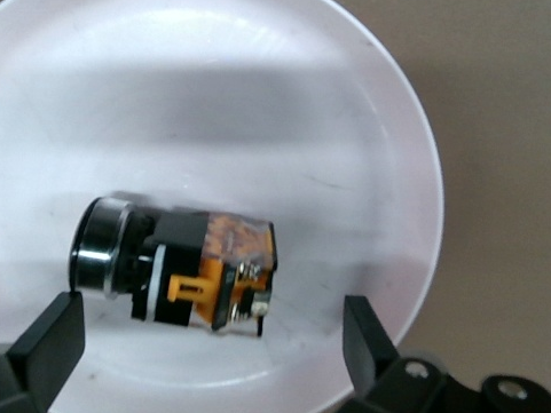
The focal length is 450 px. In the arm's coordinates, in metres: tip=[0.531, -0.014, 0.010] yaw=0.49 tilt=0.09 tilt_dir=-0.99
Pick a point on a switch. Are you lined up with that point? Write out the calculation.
Switch: pixel (187, 264)
Spot straight below the gripper: (217, 306)
Offset right in the image ≈ -0.009 m
Offset up in the image ≈ 0.026 m
Image right, in the arm's axes = (cos(yaw), sin(yaw)) = (cos(0.49), sin(0.49)) = (0.882, 0.471)
Image up, in the arm's axes = (-sin(yaw), cos(yaw)) = (-0.471, 0.882)
Move = offset right × image right + offset up × image up = -0.009 × (0.882, 0.471) + 0.026 × (-0.471, 0.882) = (-0.020, 0.019) m
Goal = tip + move = (0.531, -0.014) + (-0.020, 0.019) = (0.511, 0.005) m
Distance to move = √((-0.020)² + 0.019²) = 0.028 m
Lined up (within 0.02 m)? 0.028 ≥ 0.02, so no
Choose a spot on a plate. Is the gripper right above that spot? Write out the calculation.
Plate: pixel (175, 98)
Spot straight below the gripper: (217, 306)
Offset right in the image ≈ -0.014 m
Offset up in the image ≈ 0.076 m
Image right, in the arm's axes = (cos(yaw), sin(yaw)) = (cos(0.49), sin(0.49)) = (0.882, 0.471)
Image up, in the arm's axes = (-sin(yaw), cos(yaw)) = (-0.471, 0.882)
Move = offset right × image right + offset up × image up = -0.014 × (0.882, 0.471) + 0.076 × (-0.471, 0.882) = (-0.048, 0.060) m
Goal = tip + move = (0.531, -0.014) + (-0.048, 0.060) = (0.483, 0.046) m
Distance to move = √((-0.048)² + 0.060²) = 0.077 m
Lined up (within 0.02 m)? 0.077 ≥ 0.02, so no
